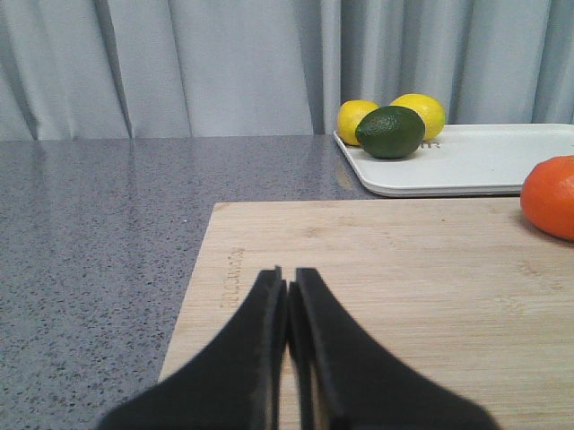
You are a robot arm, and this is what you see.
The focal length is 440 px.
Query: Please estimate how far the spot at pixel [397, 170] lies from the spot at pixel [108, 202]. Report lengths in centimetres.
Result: 31.6 centimeters
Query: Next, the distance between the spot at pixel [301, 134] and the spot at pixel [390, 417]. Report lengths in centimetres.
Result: 65.2 centimeters
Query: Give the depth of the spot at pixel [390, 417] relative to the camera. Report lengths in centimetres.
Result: 5.8 centimeters
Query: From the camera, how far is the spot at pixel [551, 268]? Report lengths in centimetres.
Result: 28.1 centimeters
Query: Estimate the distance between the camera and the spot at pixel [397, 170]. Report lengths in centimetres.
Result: 51.2 centimeters
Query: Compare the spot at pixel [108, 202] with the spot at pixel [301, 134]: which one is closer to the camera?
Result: the spot at pixel [108, 202]
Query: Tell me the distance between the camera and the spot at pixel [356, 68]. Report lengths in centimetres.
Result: 68.8 centimeters
